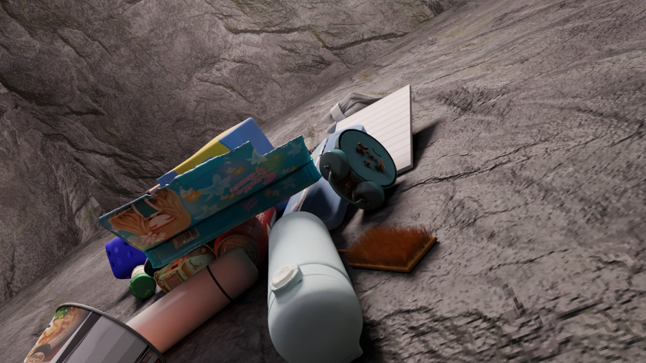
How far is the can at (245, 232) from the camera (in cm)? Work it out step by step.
Edge pixels: (216, 256), (276, 206)
Actual size ≈ 11.0 cm
Size in pixels = √((276 − 216)² + (256 − 206)²) = 78 px
Focal length ≈ 460 px
Depth = focal length × actual size ÷ size in pixels = 460 × 11.0 ÷ 78 = 64.9 cm
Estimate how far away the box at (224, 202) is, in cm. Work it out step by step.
Edge pixels: (128, 243), (307, 148)
Actual size ≈ 23.7 cm
Size in pixels = √((307 − 128)² + (243 − 148)²) = 203 px
Depth = focal length × actual size ÷ size in pixels = 460 × 23.7 ÷ 203 = 53.7 cm
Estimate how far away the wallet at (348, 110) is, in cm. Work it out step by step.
Edge pixels: (328, 133), (378, 97)
Actual size ≈ 11.4 cm
Size in pixels = √((378 − 328)² + (133 − 97)²) = 62 px
Depth = focal length × actual size ÷ size in pixels = 460 × 11.4 ÷ 62 = 84.6 cm
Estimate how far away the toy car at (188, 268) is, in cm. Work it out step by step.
Edge pixels: (157, 284), (213, 250)
Actual size ≈ 9.6 cm
Size in pixels = √((213 − 157)² + (284 − 250)²) = 66 px
Depth = focal length × actual size ÷ size in pixels = 460 × 9.6 ÷ 66 = 66.9 cm
